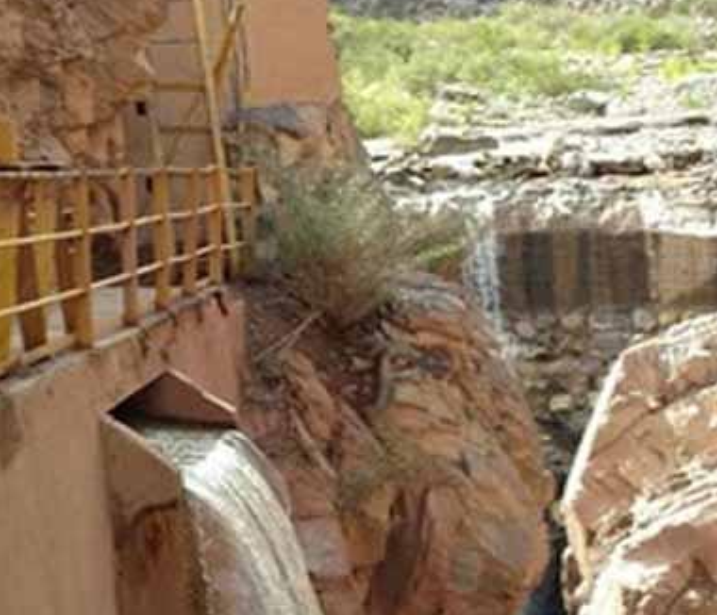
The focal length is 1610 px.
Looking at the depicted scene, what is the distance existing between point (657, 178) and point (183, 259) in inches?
748

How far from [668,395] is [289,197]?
229 inches

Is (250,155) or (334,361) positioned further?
(250,155)

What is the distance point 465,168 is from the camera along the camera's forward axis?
32173mm

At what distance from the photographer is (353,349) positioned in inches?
540

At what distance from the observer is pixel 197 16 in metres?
16.5

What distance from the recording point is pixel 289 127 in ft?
60.9

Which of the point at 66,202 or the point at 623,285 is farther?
the point at 623,285

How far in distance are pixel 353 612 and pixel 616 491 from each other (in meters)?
7.79

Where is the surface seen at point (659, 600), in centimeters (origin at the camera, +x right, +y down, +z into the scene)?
(294, 288, 1597)

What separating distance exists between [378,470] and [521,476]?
1.78m

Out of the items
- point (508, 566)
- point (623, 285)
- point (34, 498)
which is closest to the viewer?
point (34, 498)

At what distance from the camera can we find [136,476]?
25.5 ft

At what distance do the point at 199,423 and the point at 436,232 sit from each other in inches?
272

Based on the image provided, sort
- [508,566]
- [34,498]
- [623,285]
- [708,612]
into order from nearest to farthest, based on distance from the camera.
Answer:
[34,498]
[508,566]
[708,612]
[623,285]

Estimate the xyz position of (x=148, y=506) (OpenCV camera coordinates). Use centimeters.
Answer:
(-102, 97, 776)

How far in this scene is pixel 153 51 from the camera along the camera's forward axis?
16766mm

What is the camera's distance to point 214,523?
8038 millimetres

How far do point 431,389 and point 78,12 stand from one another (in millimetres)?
4450

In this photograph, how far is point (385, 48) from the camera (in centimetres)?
5366

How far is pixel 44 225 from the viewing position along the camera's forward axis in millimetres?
7954

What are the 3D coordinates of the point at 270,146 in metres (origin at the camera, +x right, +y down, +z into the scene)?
(-0.97, -1.78, 17.86)

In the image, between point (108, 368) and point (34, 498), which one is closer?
point (34, 498)
